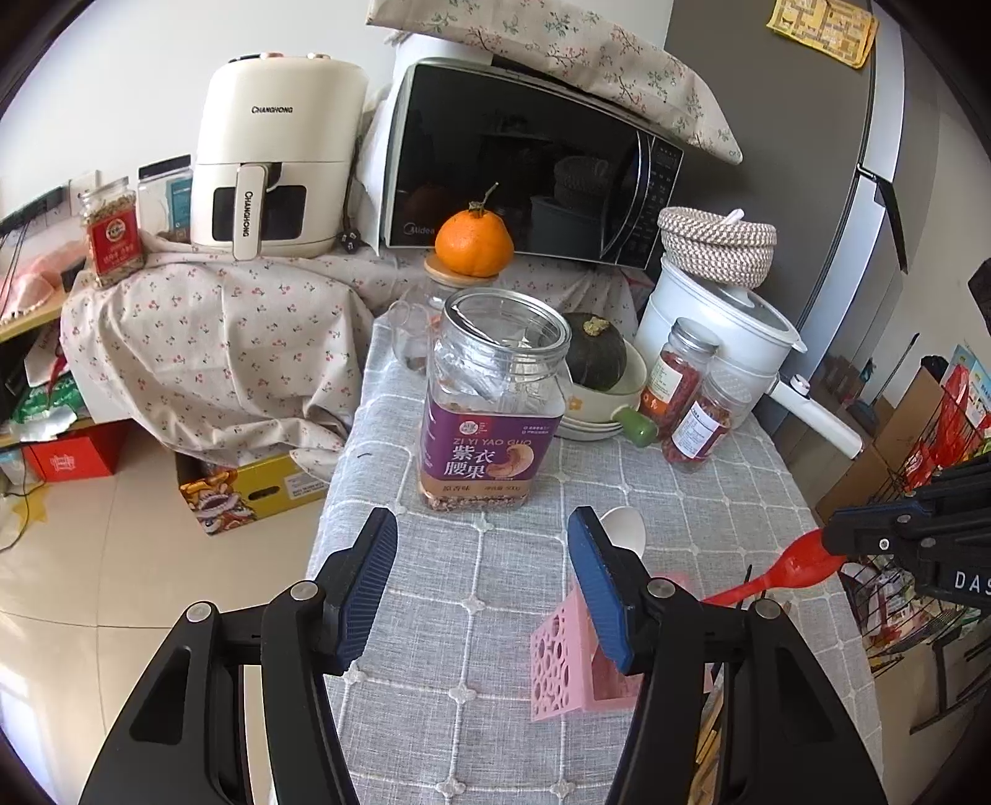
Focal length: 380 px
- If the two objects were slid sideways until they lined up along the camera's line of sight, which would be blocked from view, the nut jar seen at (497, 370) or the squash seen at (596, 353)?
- The squash.
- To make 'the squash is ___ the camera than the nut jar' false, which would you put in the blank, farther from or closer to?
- Closer to.
